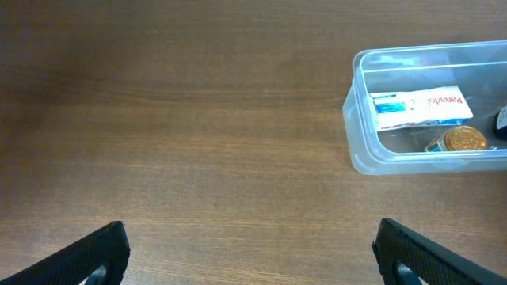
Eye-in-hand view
Sideways distance, fingertips to the container at x=467, y=66? Answer in millimetres. Roughly is fine. Leave out the unit. Use signs: + is left. -264
Question for the scene: gripper goes 600 mm ahead in its facing direction — is the container at x=467, y=66 still beyond it? Nope.
Gripper vs the container at x=467, y=66 in the camera picture: move up or move down to point straight at it? up
